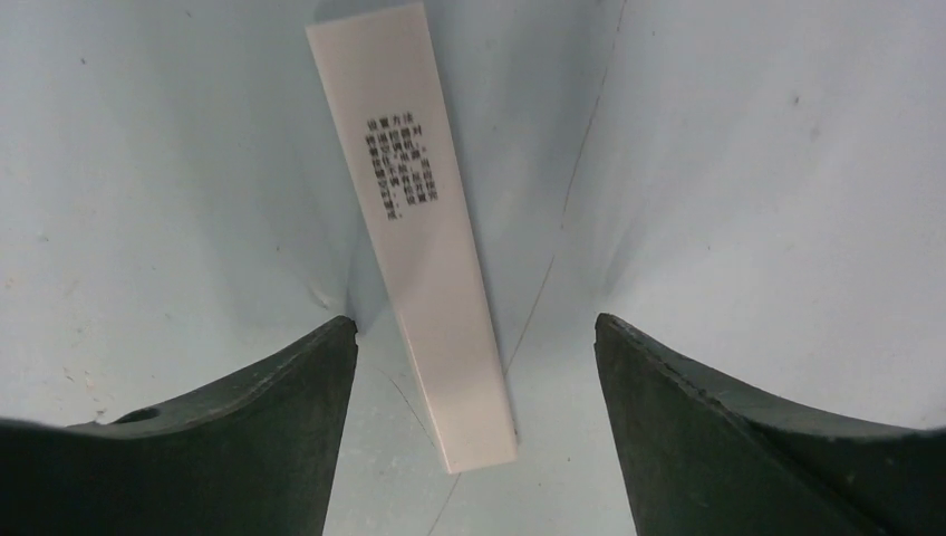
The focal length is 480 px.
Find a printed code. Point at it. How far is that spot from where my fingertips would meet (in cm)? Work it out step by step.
Where the fingertips would meet: at (475, 325), depth ≈ 14.9 cm
Printed code: at (395, 133), depth ≈ 12.9 cm
Forward = object depth - fingertip depth = 12.9 - 14.9 = -2.0 cm
Right of the fingertips ≈ -2.1 cm
Down from the fingertips ≈ -5.4 cm
Total distance = √(forward² + right² + down²) = √((-2.0)² + (-2.1)² + (-5.4)²) = 6.1 cm
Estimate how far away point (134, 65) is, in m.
0.12
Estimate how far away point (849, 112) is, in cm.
13.7
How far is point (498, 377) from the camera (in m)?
0.17
